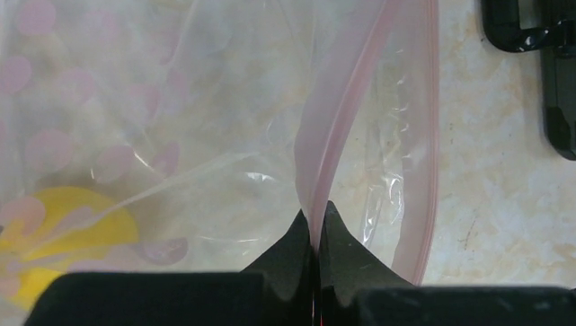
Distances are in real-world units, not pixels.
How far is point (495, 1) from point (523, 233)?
215 mm

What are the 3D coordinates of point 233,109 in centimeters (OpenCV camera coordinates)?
(-4.2, -4.2, 30.5)

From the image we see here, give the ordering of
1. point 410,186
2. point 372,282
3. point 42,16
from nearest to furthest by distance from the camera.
point 372,282, point 42,16, point 410,186

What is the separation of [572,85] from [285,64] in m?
0.241

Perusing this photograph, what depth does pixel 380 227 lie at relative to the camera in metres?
0.327

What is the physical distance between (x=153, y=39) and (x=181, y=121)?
2.50 inches

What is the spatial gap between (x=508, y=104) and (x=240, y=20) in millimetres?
248

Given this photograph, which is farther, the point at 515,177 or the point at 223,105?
the point at 515,177

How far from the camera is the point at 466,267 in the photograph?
13.60 inches

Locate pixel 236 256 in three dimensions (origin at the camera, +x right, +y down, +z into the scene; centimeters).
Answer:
(-4.0, 7.4, 31.3)

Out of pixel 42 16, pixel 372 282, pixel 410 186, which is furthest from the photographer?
pixel 410 186

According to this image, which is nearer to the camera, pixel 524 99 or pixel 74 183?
pixel 74 183

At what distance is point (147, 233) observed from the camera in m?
0.302

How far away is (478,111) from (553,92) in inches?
2.71

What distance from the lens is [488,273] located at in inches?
13.75

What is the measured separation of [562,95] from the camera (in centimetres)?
31.8

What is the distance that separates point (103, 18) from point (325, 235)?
10.26 inches

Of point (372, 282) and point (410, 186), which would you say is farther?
point (410, 186)

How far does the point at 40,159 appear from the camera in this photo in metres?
0.287

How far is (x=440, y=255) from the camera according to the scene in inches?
13.40

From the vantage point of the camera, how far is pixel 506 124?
0.341 meters

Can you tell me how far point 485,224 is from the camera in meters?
0.345

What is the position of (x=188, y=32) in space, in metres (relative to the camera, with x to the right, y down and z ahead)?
(-0.074, -0.098, 0.296)
